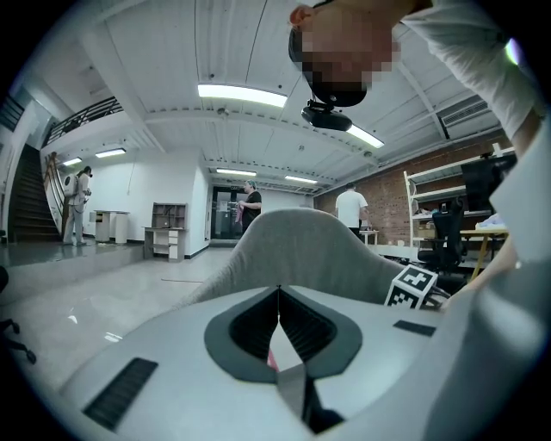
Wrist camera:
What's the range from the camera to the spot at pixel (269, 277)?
28 cm
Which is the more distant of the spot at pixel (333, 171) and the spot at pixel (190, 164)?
The spot at pixel (333, 171)
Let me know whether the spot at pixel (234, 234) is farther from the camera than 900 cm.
No
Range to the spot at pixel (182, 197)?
267 cm
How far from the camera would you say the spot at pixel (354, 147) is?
273 cm
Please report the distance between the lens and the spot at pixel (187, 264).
226 cm
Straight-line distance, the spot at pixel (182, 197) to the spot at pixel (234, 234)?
217 cm
